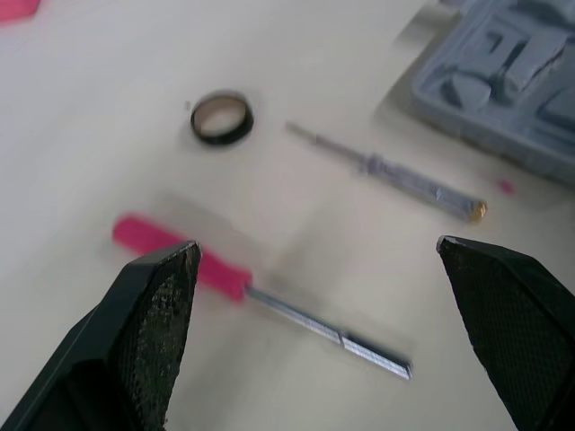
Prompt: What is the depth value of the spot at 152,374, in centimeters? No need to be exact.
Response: Close to 7 cm.

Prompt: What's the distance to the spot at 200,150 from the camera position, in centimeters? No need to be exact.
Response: It's 21 cm away.

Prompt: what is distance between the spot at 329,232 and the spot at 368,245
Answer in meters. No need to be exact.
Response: Best guess: 0.02 m.

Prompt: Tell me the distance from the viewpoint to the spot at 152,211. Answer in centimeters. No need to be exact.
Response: It's roughly 20 cm from the lens.

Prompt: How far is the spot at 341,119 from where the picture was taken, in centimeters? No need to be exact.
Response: The camera is 21 cm from the spot at 341,119.

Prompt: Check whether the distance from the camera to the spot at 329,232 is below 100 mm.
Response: no

